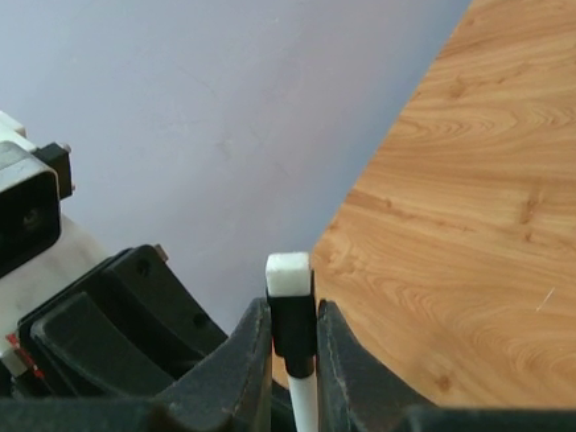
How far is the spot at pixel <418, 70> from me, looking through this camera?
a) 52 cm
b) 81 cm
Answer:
b
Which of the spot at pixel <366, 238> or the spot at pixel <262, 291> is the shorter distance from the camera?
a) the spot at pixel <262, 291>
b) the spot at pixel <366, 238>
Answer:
b
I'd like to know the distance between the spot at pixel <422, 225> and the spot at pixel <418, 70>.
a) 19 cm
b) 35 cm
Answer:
b
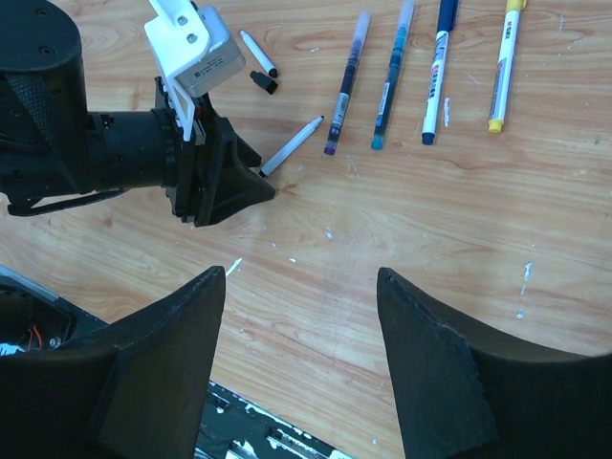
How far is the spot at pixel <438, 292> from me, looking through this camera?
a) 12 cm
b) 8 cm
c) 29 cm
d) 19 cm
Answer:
c
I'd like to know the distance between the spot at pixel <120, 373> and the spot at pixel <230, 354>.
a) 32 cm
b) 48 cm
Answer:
a
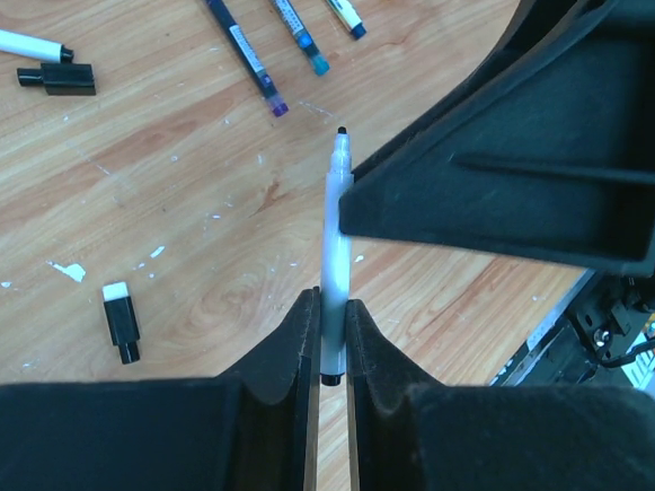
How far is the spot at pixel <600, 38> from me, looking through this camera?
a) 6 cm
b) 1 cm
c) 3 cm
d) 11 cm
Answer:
d
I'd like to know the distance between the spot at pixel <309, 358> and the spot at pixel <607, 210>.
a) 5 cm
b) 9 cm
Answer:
b
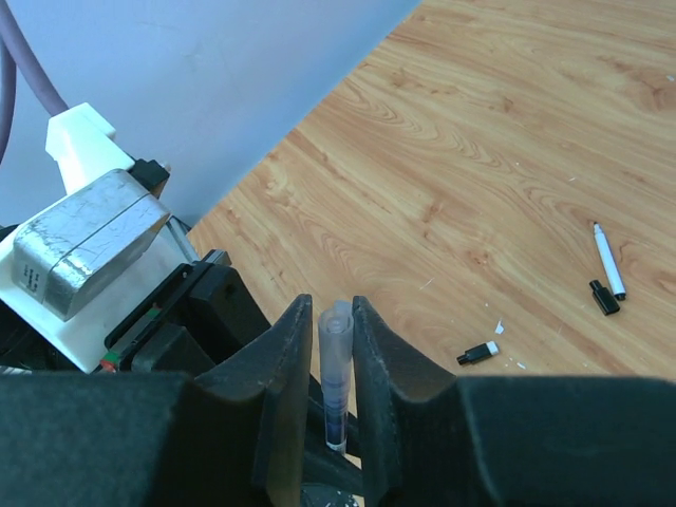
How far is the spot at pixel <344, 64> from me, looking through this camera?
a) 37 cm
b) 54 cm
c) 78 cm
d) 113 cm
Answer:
c
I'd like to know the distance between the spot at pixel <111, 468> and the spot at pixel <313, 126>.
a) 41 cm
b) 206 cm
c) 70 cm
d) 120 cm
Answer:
c
